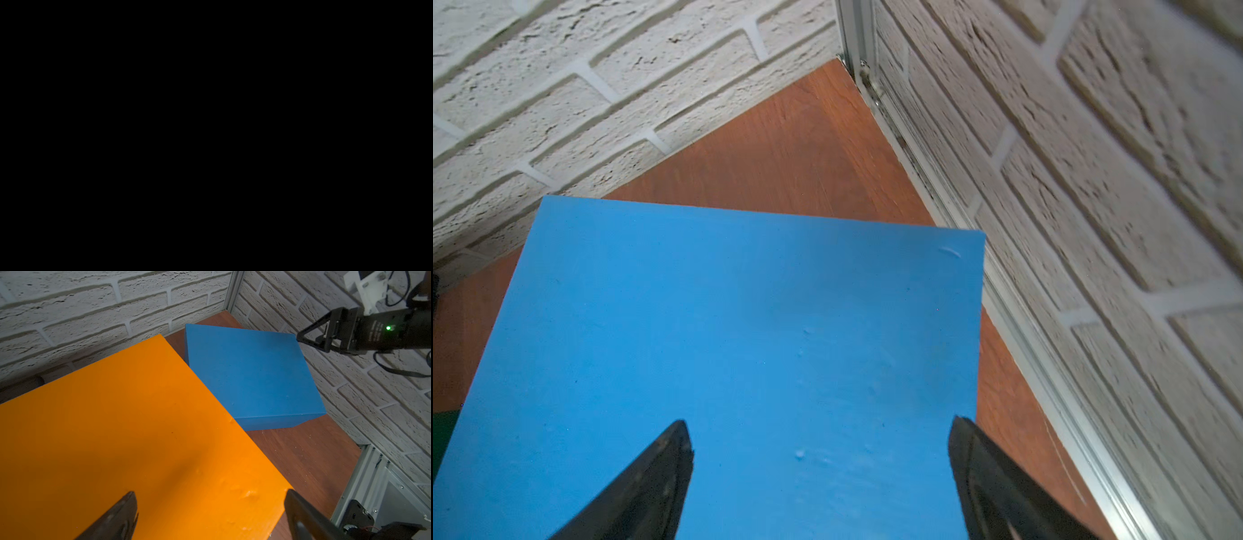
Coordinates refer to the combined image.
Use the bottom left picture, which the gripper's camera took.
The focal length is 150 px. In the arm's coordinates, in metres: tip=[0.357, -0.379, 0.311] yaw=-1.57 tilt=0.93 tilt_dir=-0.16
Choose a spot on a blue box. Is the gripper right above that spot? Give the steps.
Blue box: at (251, 376)
Going straight down, the gripper lands at: (200, 490)
Error right in the image ≈ 0.132 m
Error up in the image ≈ 0.226 m
Image right, in the arm's axes = (cos(yaw), sin(yaw)) = (cos(-1.57), sin(-1.57)) = (0.001, -1.000)
Image up, in the arm's axes = (-sin(yaw), cos(yaw)) = (1.000, 0.001)
Move = error right × image right + error up × image up = 0.132 × (0.001, -1.000) + 0.226 × (1.000, 0.001) = (0.226, -0.132) m
Goal = tip + move = (0.357, -0.379) + (0.226, -0.132) = (0.583, -0.511) m
Length of the move = √(0.226² + (-0.132)²) = 0.262 m
Lined up (within 0.02 m)? 0.262 ≥ 0.02, so no
